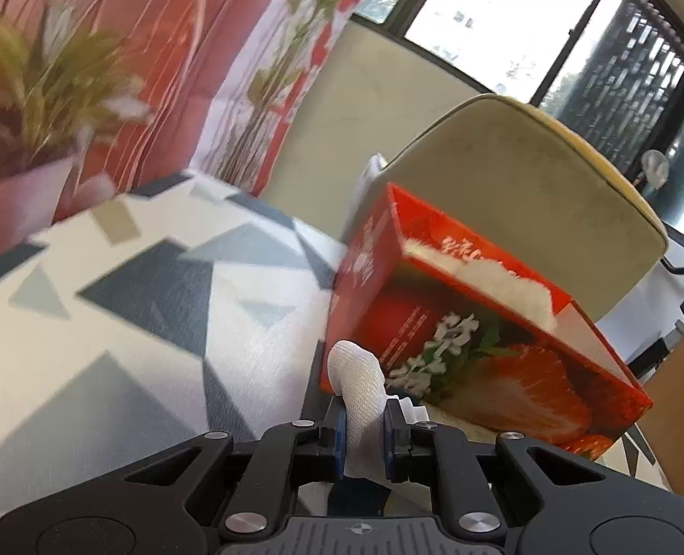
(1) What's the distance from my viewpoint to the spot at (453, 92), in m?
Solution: Looks like 1.515 m.
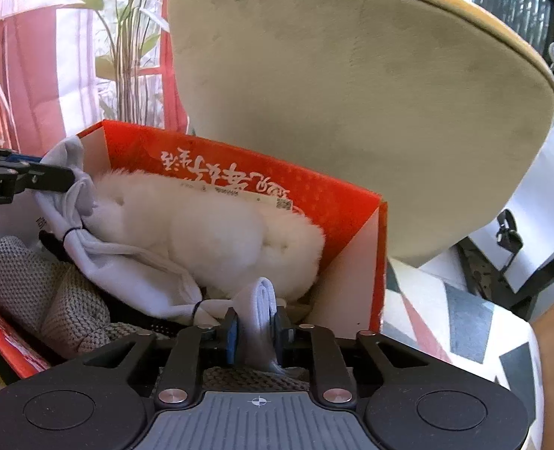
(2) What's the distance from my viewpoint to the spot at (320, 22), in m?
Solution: Looks like 0.169 m.
